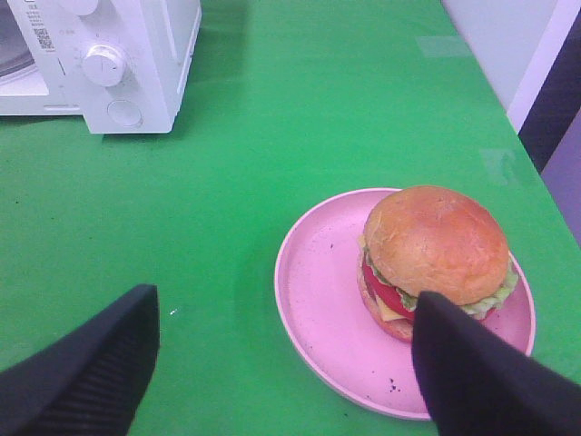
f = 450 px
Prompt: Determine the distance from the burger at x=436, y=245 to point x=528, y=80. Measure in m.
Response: About 0.340 m apart.

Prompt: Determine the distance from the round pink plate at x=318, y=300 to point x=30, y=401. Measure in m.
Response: About 0.338 m apart.

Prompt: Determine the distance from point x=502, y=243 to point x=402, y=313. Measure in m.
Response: About 0.086 m apart.

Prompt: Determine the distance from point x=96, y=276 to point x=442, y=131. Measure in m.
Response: About 0.412 m apart.

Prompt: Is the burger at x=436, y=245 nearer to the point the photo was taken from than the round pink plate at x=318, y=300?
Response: Yes.

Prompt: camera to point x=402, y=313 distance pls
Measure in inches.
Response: The depth is 13.2 in.

